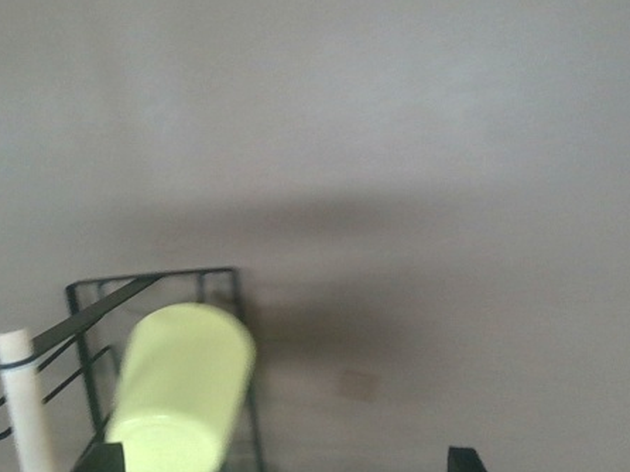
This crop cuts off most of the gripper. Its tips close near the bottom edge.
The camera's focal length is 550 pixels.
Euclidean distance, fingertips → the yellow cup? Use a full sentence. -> The distance from the fingertips to the yellow cup is 146 millimetres.
